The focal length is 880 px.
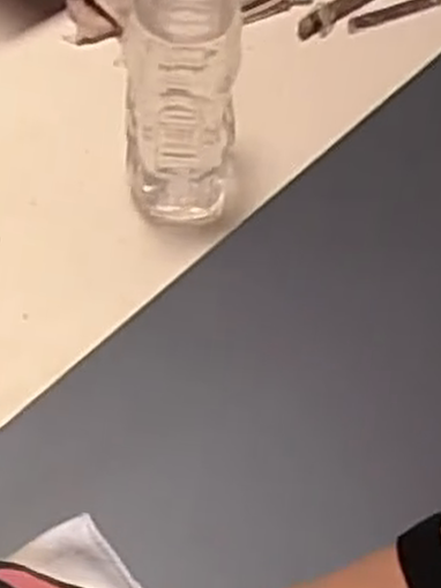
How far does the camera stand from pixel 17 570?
42.7cm

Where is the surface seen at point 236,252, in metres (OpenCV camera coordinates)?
(0.010, -0.028, 0.635)

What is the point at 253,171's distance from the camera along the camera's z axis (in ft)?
2.269

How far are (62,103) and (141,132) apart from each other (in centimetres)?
11.1

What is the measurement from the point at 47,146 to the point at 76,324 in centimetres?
17.7

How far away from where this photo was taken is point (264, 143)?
0.709 m

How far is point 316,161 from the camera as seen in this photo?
67.0cm

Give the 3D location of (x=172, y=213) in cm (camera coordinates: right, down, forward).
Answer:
(-3.5, -5.7, 63.6)

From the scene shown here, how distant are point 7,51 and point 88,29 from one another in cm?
7.4

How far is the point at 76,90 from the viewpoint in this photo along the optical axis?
29.00 inches

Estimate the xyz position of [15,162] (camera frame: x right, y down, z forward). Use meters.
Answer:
(-0.158, -0.100, 0.679)

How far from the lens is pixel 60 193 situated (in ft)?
2.178

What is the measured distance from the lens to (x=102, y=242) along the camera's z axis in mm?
630

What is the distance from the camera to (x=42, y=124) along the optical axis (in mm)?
710

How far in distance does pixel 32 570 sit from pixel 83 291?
0.730 feet

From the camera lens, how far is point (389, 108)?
2.374 feet
